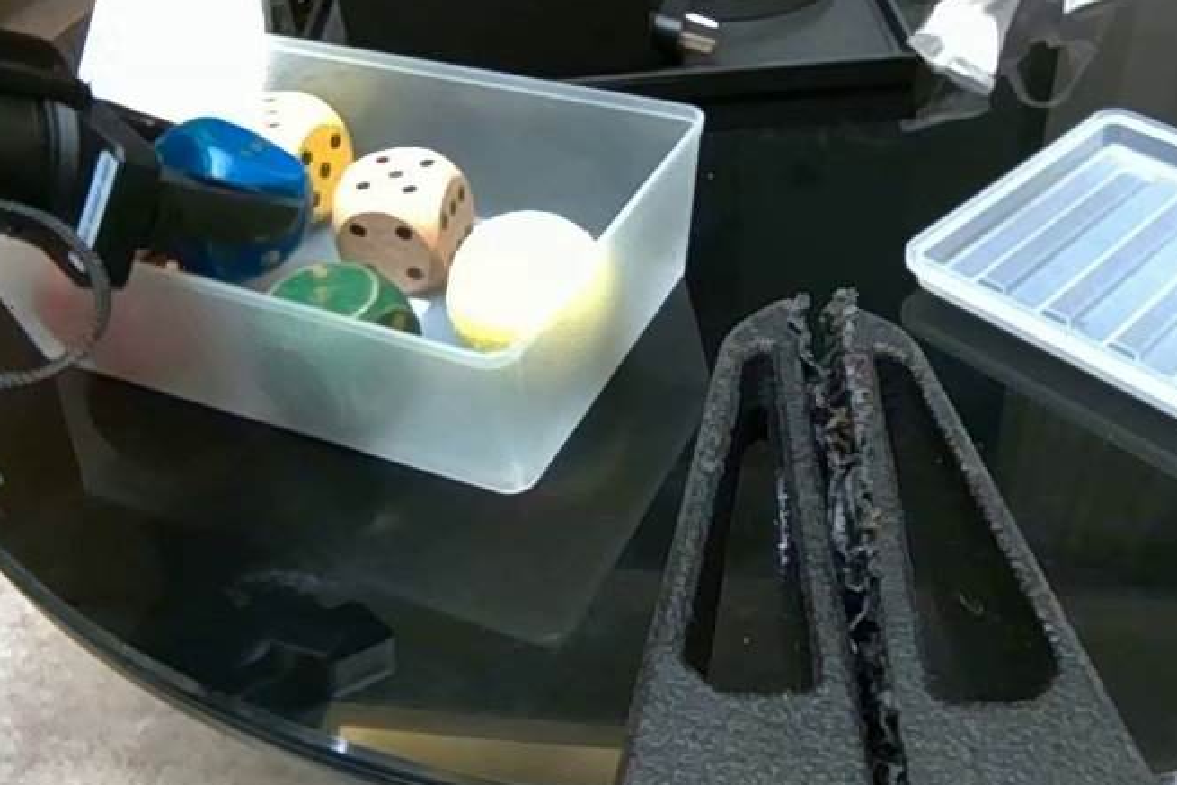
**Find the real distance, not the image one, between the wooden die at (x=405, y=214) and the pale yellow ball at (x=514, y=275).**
3.1 in

